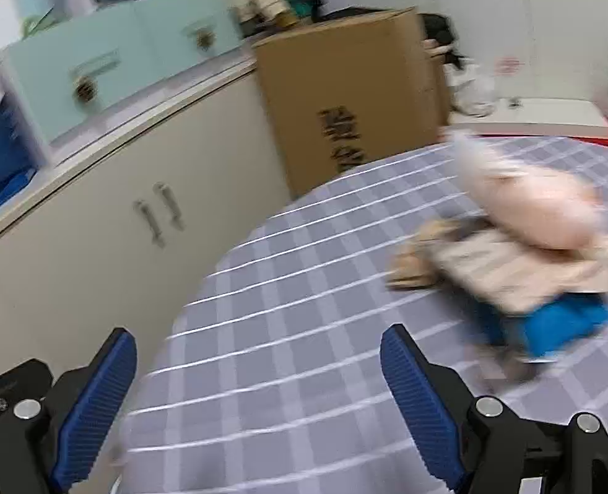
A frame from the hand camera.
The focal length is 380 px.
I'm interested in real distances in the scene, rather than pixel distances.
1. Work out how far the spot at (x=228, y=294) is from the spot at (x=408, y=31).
Around 0.888 m, point to point.
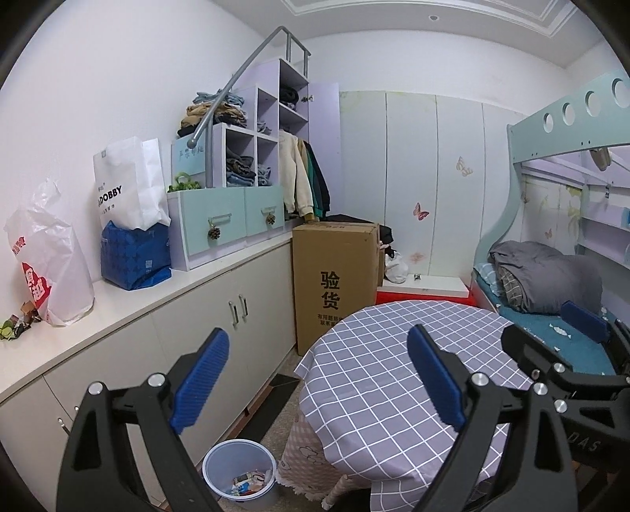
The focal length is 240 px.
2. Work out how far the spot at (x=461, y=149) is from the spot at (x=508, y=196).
Around 0.534 m, point to point.
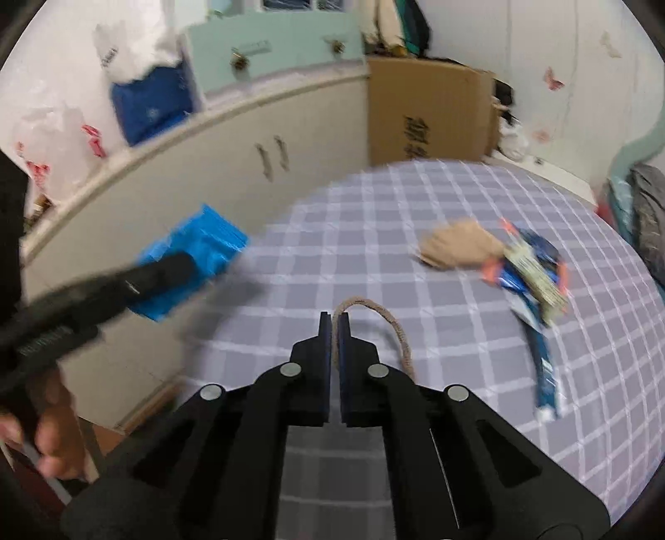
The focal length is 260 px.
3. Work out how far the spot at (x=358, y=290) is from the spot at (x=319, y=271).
Around 0.038 m, point to point.
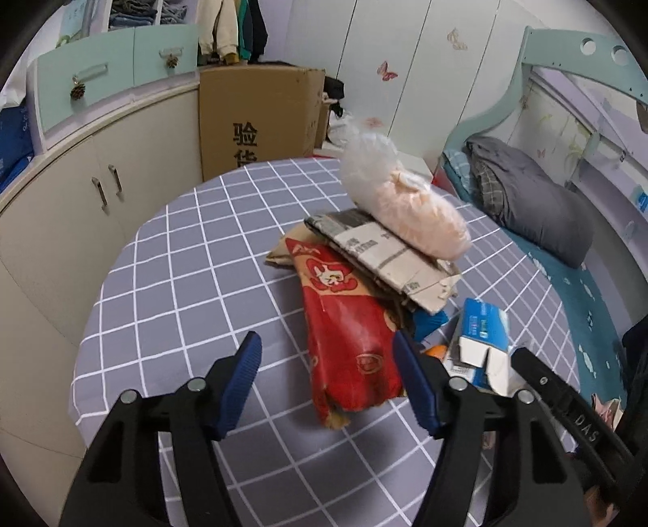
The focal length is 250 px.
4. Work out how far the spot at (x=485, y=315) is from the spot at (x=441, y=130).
Around 1.559 m, point to point.
